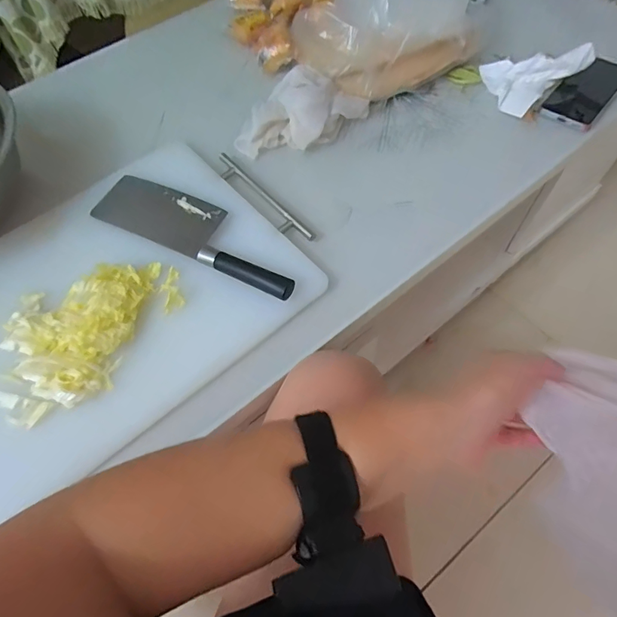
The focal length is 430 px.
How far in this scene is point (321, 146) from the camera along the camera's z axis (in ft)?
1.990

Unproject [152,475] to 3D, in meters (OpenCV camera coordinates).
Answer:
(-0.083, 0.089, 0.231)

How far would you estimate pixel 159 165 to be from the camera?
62.3 cm

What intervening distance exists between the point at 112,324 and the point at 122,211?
0.604 feet

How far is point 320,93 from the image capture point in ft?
1.903

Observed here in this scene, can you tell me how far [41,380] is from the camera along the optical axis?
0.442 m

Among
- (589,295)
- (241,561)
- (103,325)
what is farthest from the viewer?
(589,295)

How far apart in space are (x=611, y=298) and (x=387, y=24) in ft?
2.405

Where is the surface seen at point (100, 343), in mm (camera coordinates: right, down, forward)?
(-215, 36, 447)

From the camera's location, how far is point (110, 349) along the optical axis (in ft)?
1.484

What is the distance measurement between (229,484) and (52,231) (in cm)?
46.6

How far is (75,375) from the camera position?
43.7 centimetres

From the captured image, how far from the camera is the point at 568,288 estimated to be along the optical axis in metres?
0.982

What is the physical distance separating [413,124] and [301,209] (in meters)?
0.226

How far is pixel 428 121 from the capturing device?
0.641 meters

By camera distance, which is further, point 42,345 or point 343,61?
point 343,61

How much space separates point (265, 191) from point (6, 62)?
3.799 ft

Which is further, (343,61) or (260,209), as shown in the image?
(343,61)

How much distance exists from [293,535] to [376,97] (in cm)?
59.6

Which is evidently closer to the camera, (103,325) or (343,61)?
(103,325)

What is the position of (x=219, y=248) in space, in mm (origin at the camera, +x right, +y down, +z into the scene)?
(-103, -70, 503)

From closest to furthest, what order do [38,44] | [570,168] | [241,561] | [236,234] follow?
1. [241,561]
2. [236,234]
3. [570,168]
4. [38,44]

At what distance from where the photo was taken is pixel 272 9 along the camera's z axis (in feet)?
2.342
